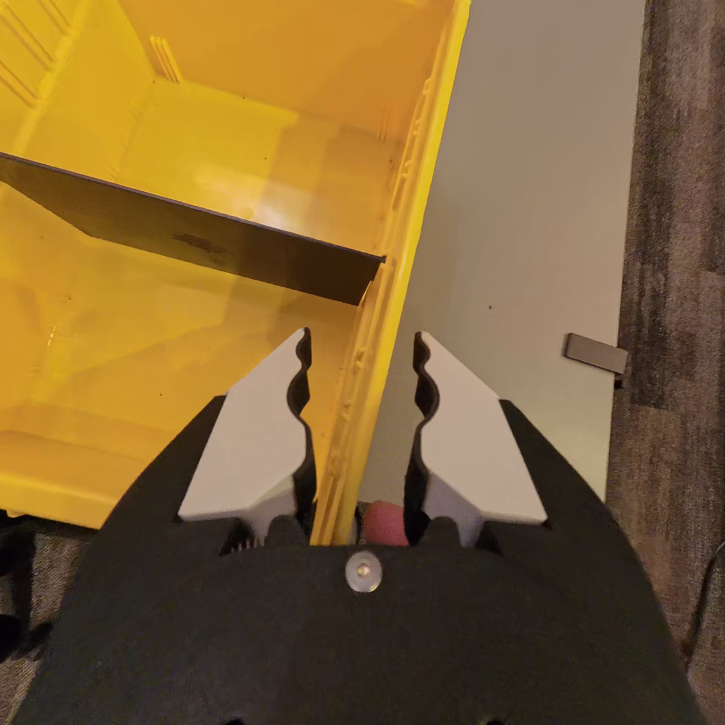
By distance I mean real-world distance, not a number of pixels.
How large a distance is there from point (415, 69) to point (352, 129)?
6.0 centimetres

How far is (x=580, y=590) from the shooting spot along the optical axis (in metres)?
0.051

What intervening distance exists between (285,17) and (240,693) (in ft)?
0.893

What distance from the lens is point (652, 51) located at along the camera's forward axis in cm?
111.9

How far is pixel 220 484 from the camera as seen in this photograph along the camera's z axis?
0.067m

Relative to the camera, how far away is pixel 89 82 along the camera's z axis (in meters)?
0.175

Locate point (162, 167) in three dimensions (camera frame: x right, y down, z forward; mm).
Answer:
(-138, -135, 210)

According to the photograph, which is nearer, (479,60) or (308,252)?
(308,252)

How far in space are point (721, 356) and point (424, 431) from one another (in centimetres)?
148.2

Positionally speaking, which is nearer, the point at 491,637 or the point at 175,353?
the point at 491,637

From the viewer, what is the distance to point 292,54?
7.42 inches

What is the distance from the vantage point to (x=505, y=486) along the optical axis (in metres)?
0.067

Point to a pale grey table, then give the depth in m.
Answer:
(529, 196), 0.235 m

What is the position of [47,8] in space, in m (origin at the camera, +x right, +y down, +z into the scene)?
(-0.154, -0.173, 0.149)

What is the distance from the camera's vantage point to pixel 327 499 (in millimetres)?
127

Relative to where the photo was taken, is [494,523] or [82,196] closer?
[494,523]

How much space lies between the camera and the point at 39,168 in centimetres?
13.1

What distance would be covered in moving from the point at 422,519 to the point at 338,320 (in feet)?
0.436
